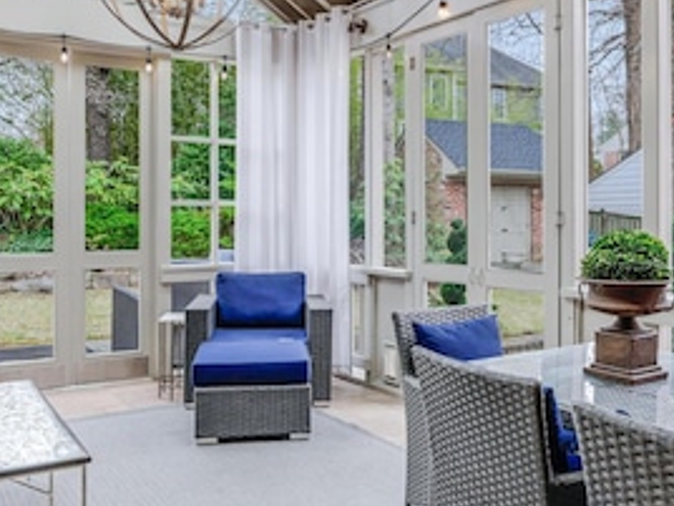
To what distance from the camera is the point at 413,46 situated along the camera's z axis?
5335 millimetres

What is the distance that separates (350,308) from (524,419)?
3916mm

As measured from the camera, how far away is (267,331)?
501cm

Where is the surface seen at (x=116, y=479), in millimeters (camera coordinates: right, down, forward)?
(-1040, 1068, 3689)

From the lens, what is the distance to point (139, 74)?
5687mm

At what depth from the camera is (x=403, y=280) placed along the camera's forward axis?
18.0ft

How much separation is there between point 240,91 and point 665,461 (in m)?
4.74

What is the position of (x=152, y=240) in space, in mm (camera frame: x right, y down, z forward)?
(-1383, -102, 5756)

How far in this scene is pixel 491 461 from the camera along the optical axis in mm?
2058

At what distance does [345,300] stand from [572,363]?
10.5 feet

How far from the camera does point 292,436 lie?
435 centimetres

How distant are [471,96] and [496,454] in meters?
3.25

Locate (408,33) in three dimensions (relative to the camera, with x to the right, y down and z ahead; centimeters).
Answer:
(52, -156, 535)

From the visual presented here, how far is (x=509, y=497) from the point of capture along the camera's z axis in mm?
2025

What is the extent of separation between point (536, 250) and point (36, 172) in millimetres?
3401

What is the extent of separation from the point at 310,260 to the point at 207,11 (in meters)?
2.05

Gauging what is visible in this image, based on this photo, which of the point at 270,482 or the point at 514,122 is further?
the point at 514,122

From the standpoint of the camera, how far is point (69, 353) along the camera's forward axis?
5521 millimetres

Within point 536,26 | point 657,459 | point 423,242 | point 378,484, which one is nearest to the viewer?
point 657,459

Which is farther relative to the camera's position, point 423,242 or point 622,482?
point 423,242

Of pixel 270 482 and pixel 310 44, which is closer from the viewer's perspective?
pixel 270 482

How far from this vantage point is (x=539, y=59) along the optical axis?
14.4 feet

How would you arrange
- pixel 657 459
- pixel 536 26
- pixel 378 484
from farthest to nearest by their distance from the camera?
pixel 536 26, pixel 378 484, pixel 657 459
